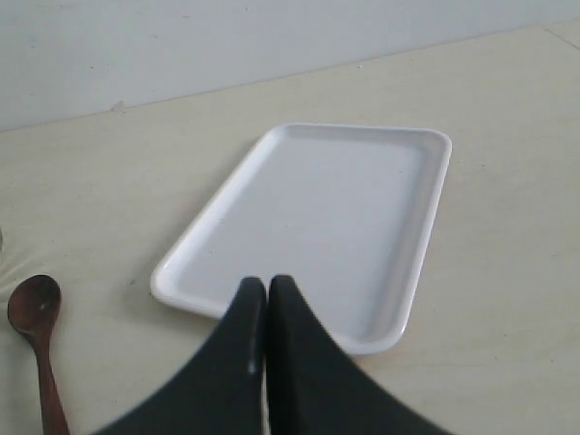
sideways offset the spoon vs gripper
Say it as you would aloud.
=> left eighteen centimetres
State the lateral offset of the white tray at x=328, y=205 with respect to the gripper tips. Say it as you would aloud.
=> right six centimetres
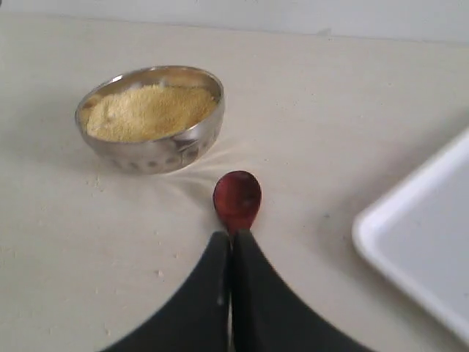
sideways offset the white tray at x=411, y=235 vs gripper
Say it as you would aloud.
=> right fourteen centimetres
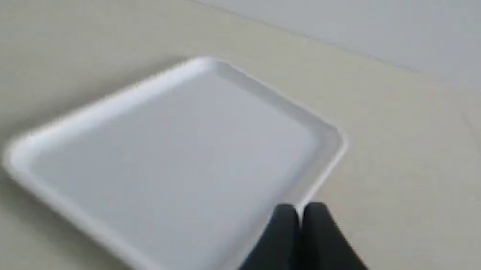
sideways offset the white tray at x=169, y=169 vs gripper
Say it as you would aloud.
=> left eleven centimetres
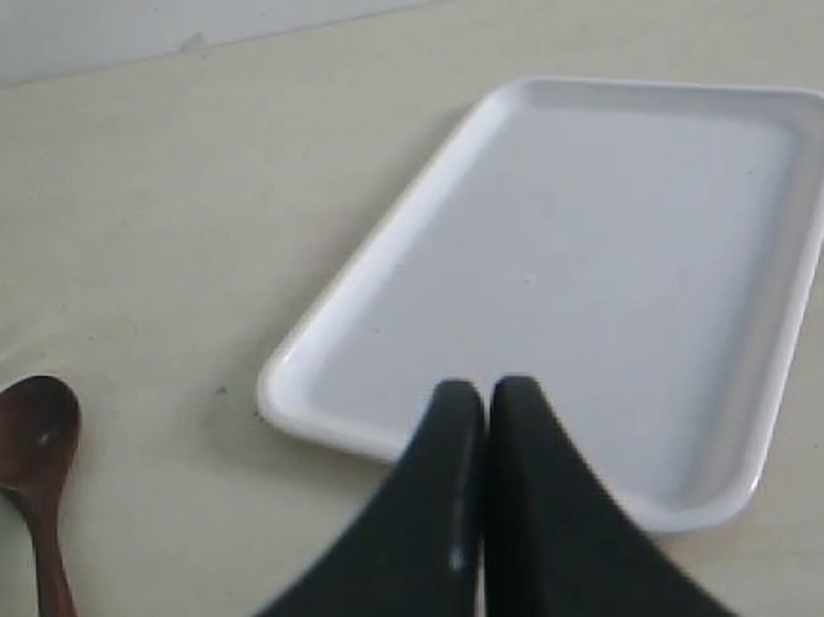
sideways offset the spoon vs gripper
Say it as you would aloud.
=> left eighteen centimetres
